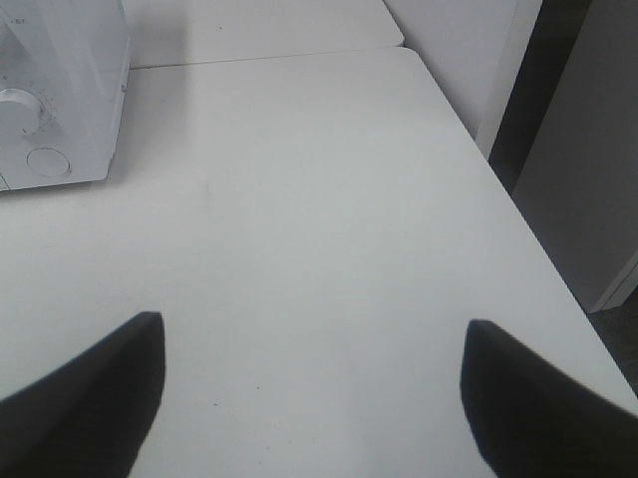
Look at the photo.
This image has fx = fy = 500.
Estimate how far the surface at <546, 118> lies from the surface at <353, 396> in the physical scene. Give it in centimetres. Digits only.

113.9

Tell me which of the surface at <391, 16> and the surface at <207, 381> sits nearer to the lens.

surface at <207, 381>

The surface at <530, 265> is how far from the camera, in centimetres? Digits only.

44.9

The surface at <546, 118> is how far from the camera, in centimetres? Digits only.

128.1

